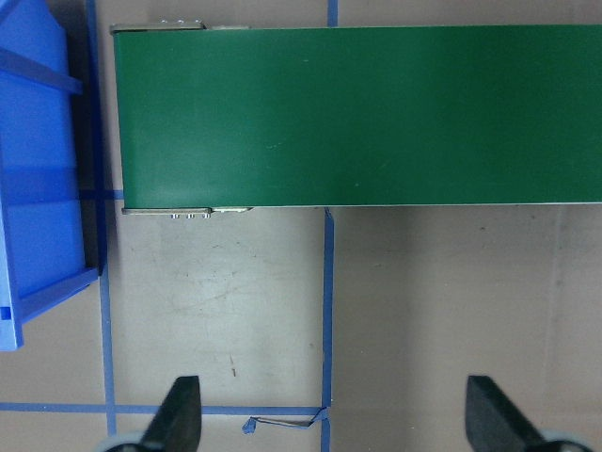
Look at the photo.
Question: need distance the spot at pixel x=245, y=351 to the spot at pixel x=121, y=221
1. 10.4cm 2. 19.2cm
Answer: 2

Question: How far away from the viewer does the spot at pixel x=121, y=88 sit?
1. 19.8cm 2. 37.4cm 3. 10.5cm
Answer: 2

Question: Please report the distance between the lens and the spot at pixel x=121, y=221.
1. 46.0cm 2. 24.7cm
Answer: 1

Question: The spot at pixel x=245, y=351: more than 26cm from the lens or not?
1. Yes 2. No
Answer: 1

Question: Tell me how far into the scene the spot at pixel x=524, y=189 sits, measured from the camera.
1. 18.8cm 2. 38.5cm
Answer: 2

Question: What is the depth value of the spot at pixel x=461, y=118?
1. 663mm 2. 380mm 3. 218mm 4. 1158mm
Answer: 2

